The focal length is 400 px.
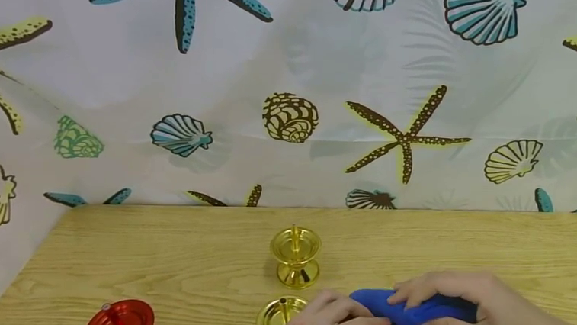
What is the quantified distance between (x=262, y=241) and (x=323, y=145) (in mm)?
213

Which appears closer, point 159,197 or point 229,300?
point 229,300

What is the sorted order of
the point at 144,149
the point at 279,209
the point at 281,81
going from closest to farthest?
the point at 281,81, the point at 144,149, the point at 279,209

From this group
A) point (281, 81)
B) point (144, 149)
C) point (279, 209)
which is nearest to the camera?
point (281, 81)

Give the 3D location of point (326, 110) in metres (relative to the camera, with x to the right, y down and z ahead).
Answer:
(0.055, -0.083, 0.570)

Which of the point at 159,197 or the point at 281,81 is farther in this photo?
the point at 159,197

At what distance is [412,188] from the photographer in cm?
67.7

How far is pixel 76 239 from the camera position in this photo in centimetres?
73.8

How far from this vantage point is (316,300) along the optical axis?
391mm

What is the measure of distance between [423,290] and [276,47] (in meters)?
0.350

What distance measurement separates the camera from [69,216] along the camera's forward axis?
79.2cm

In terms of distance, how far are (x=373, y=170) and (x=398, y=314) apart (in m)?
0.312

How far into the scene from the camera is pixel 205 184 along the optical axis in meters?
0.741

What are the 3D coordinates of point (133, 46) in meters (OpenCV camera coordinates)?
(-0.191, -0.161, 0.537)

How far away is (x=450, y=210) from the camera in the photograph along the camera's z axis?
717 mm

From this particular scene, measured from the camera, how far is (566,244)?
2.077 ft

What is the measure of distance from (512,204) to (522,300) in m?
0.415

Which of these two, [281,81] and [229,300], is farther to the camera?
[229,300]

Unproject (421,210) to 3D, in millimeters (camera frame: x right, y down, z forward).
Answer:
(245, 97, 719)

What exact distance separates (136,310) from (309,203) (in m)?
0.334

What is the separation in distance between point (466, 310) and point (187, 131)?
467 millimetres

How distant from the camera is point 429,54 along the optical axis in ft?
1.610

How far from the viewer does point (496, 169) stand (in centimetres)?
63.2
